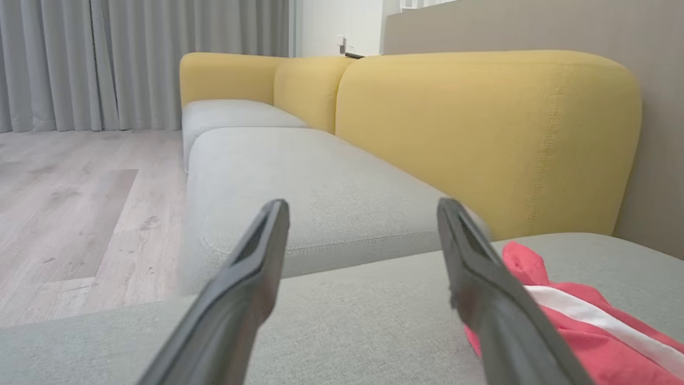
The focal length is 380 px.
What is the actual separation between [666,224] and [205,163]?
1.127 m

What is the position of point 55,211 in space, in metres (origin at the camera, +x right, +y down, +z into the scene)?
(-1.148, 0.075, 1.538)

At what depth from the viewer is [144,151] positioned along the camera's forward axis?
2.563 metres

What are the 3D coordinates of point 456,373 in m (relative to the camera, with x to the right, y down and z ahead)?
(0.090, 0.143, 0.295)

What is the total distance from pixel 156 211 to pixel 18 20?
245.7 cm

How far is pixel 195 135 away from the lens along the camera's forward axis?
1698 mm

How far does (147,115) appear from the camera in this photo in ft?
10.801

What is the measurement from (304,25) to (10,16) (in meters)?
2.166

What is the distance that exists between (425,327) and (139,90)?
3.521m

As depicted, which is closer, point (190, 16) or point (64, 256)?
point (64, 256)

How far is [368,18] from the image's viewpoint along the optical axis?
2.002 meters

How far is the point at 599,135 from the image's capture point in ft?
2.420

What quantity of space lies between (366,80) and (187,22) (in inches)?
97.62

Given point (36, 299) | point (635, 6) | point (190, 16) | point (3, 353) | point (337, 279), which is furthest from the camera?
point (190, 16)

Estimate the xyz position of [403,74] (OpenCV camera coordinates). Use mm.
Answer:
(196, -378, 1193)

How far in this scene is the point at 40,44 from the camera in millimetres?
2879

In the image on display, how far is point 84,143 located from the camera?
2682 mm

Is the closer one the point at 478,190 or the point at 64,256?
the point at 478,190

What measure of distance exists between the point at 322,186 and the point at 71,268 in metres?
0.871

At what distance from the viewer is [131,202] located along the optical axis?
167.2 cm

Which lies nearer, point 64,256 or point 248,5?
point 64,256

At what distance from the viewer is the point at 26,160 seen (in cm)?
218.9

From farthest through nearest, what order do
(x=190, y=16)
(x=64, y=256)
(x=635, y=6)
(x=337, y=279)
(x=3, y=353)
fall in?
(x=190, y=16) > (x=64, y=256) > (x=635, y=6) > (x=337, y=279) > (x=3, y=353)
